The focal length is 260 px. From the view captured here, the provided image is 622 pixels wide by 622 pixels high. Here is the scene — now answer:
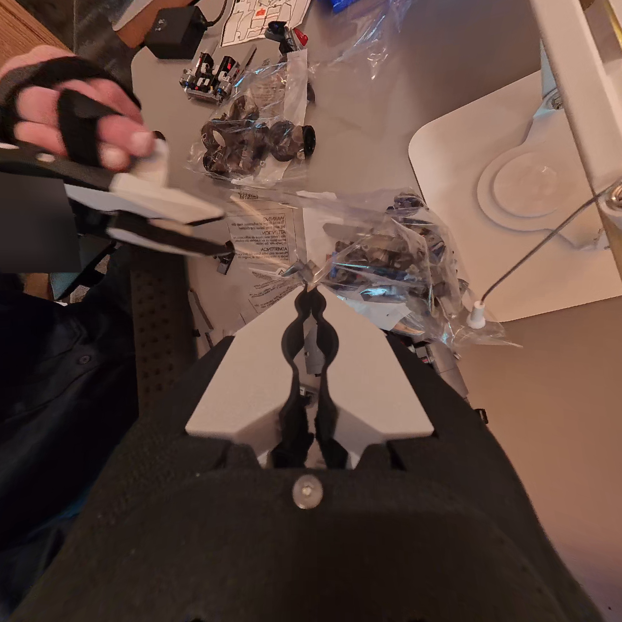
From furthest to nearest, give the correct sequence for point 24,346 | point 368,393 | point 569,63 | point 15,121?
1. point 24,346
2. point 15,121
3. point 569,63
4. point 368,393

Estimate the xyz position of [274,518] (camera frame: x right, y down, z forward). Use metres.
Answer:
(-0.006, 0.036, 0.046)

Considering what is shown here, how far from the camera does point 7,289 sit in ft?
1.217

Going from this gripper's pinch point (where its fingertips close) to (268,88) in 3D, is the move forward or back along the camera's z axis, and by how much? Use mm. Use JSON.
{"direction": "forward", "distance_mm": 221}

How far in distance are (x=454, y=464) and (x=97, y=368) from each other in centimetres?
47.2

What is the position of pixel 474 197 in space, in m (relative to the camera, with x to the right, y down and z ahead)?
(0.163, -0.113, 0.260)

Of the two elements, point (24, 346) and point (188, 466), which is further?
point (24, 346)

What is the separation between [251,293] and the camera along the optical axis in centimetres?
34.2

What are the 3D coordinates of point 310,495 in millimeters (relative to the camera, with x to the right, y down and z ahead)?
(0, 38, 53)

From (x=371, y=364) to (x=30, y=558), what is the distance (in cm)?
41.6

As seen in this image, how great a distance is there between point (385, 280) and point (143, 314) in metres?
0.364

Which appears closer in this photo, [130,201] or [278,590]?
[278,590]

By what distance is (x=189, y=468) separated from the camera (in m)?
0.056

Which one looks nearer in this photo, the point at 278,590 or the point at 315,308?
the point at 278,590

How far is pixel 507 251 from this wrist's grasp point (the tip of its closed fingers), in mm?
207

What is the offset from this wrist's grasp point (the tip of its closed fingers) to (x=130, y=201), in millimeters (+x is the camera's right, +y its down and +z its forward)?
(-119, -57, 19)

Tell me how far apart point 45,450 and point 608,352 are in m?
0.586

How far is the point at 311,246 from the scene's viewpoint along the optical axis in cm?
15.6

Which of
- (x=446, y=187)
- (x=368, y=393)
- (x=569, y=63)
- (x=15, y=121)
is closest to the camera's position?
(x=368, y=393)

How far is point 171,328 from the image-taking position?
1.157ft

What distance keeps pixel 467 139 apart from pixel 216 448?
0.349 metres

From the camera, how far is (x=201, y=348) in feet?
1.172

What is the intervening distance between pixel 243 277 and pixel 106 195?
0.189 metres

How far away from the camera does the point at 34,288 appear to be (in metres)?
1.006

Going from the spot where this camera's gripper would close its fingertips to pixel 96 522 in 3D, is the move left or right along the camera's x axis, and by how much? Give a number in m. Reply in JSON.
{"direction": "left", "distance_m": 0.040}

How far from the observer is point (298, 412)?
286mm

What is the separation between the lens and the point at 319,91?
350mm
